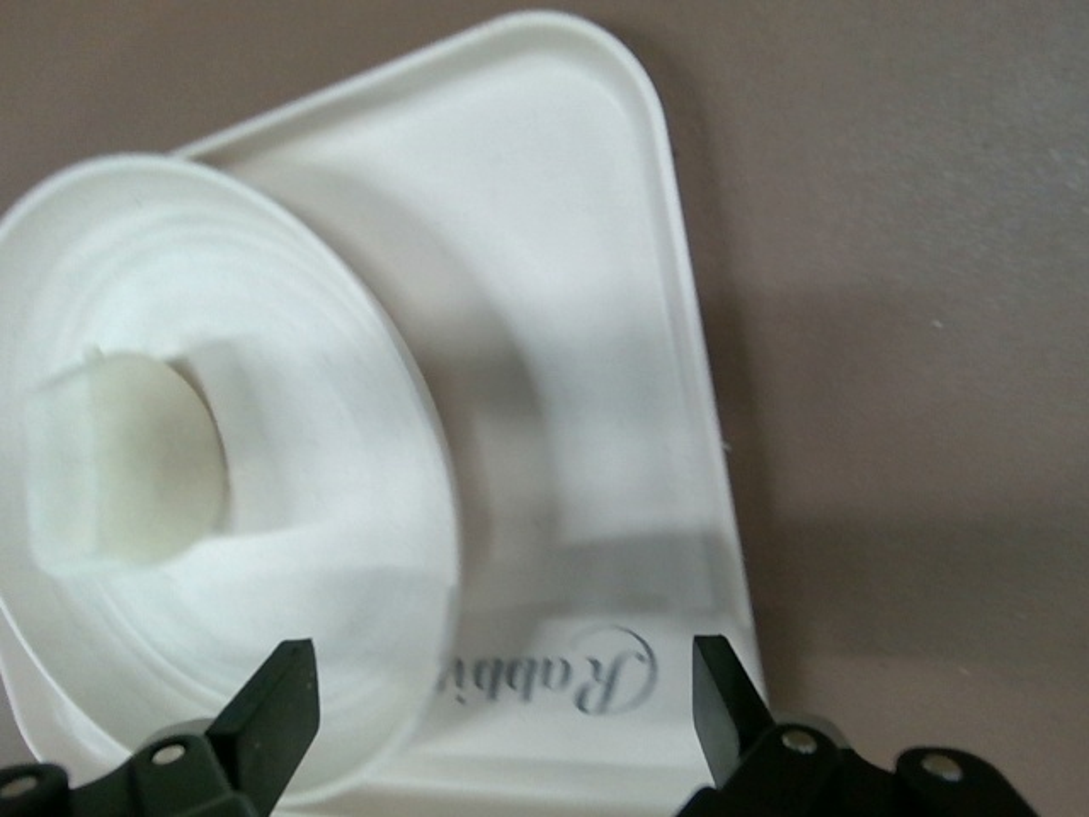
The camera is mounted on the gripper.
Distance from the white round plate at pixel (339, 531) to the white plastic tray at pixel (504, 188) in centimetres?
11.6 cm

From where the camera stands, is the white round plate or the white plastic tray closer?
the white plastic tray

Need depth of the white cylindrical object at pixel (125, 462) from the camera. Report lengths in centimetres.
19.7 cm

